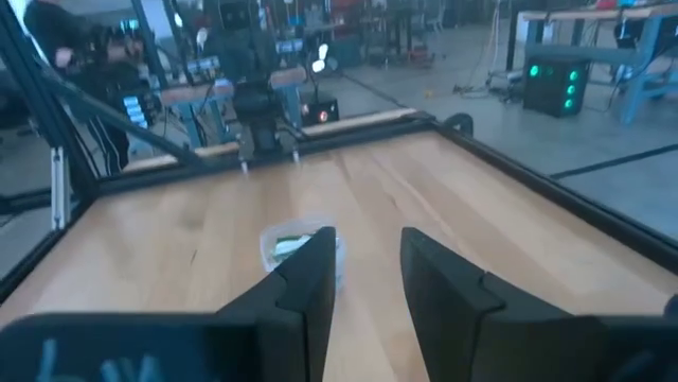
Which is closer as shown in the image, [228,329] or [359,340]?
[228,329]

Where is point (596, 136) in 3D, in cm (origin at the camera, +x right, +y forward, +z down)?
(197.0, 257.1, -40.9)

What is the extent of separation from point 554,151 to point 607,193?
0.631 meters

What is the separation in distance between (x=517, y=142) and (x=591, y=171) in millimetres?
627

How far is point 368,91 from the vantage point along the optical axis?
164.33 inches

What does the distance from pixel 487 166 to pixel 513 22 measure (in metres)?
4.029

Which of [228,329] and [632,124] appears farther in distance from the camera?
[632,124]

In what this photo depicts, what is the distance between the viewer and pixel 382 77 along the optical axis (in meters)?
4.496

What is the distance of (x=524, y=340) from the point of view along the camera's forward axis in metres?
0.047

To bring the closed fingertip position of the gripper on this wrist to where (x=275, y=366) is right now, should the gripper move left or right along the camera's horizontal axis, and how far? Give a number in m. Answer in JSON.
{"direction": "left", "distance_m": 0.017}

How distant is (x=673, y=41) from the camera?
99.57 inches

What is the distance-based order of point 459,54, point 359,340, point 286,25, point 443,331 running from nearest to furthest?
point 443,331
point 359,340
point 286,25
point 459,54

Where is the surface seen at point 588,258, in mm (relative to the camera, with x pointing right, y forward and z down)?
(263, 355, 72)

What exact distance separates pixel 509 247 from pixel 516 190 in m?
0.140

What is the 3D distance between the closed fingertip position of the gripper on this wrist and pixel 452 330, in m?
0.043

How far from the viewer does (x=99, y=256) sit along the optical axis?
484 mm

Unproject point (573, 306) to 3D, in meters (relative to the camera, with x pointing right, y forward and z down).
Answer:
(0.212, 0.305, 0.105)

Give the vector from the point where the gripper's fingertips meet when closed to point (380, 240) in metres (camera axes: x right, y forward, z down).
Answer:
(0.043, 0.321, 0.045)

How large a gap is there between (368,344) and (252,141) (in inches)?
20.16

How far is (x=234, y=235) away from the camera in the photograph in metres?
0.487

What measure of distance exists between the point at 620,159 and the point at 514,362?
283.9 cm

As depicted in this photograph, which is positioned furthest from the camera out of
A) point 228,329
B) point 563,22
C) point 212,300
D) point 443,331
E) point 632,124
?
point 563,22

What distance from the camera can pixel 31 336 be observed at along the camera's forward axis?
0.033m

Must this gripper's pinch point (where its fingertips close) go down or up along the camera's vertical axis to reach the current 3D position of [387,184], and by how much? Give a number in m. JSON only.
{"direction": "up", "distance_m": 0.028}

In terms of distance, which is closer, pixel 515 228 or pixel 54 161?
pixel 515 228

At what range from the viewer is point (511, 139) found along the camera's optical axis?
272.9cm

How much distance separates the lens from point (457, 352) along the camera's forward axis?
6.7cm
